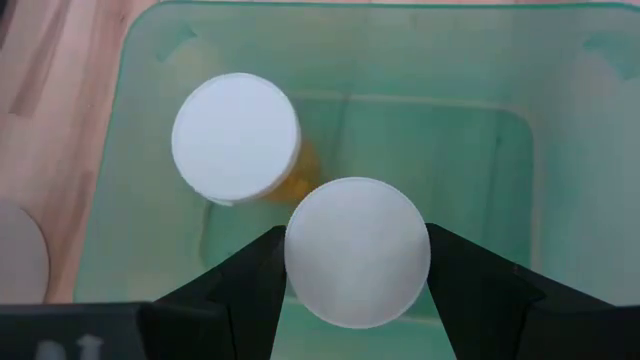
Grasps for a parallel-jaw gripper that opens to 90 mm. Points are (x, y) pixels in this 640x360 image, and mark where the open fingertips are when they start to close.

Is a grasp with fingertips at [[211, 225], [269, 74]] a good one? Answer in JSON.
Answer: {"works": true}

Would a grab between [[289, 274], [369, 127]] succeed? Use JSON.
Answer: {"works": false, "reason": "slips"}

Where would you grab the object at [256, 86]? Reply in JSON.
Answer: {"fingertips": [[218, 223], [306, 90]]}

